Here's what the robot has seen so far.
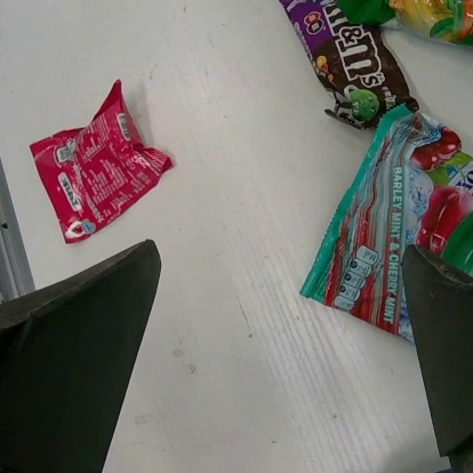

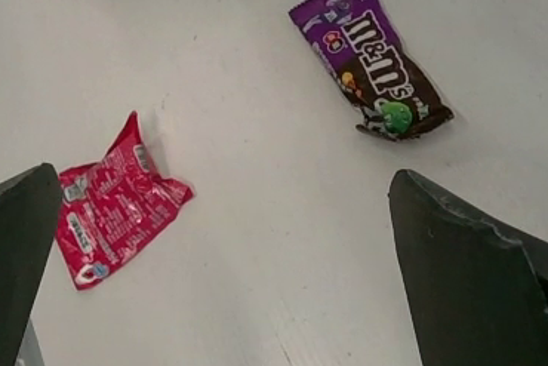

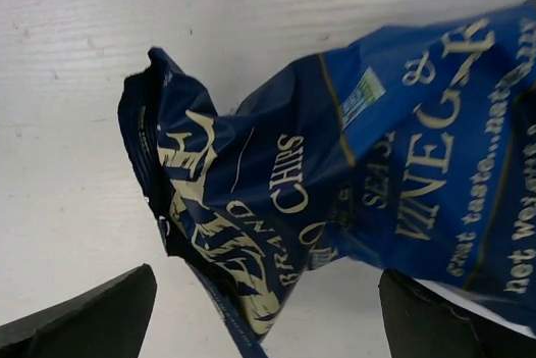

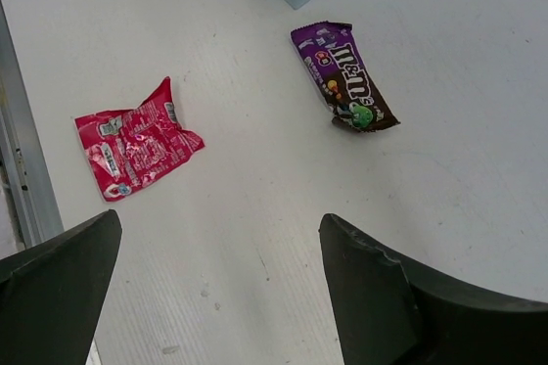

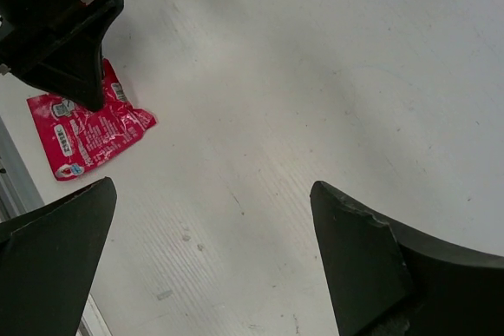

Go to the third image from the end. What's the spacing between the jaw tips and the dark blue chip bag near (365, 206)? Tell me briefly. 4.5 cm, roughly.
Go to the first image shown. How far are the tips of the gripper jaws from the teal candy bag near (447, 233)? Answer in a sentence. I'd put it at 12.9 cm.
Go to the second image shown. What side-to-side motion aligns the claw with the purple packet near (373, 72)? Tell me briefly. 8.3 cm right, more or less.
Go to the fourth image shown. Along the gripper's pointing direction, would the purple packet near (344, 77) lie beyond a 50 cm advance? no
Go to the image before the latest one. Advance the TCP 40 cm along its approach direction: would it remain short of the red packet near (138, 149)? no
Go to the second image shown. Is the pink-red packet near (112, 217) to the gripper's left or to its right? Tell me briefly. From what I can see, left.
